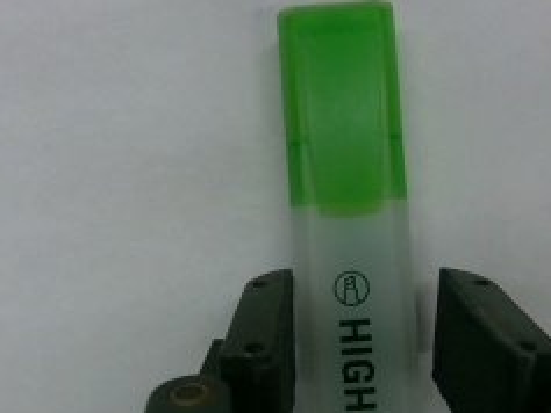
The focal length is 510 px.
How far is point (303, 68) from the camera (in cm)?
10.9
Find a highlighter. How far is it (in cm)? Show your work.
Location: (354, 286)
Edge pixels: (296, 283), (410, 276)
Size in pixels = √((410 - 296)² + (283 - 276)²) = 114 px
True size ≈ 2.2 cm
Distance = focal length × true size / size in pixels = 510 × 2.2 / 114 = 9.8 cm
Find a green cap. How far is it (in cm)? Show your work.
Location: (338, 35)
Edge pixels: (286, 113), (398, 105)
Size in pixels = √((398 - 286)² + (113 - 105)²) = 112 px
True size ≈ 2.4 cm
Distance = focal length × true size / size in pixels = 510 × 2.4 / 112 = 10.9 cm
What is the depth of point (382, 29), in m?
0.108
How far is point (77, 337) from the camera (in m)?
0.121
